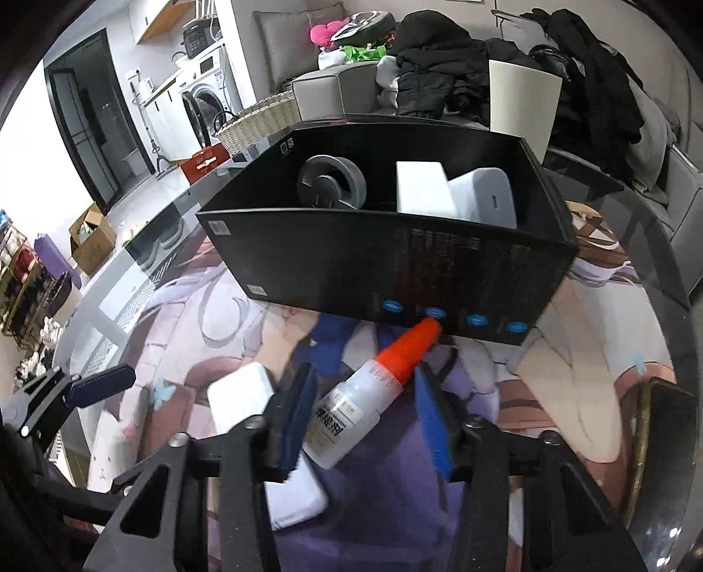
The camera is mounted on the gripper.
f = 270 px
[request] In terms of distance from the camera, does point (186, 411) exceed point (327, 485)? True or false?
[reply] true
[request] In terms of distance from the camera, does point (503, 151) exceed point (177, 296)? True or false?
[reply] false
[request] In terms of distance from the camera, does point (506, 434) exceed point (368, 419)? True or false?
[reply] false
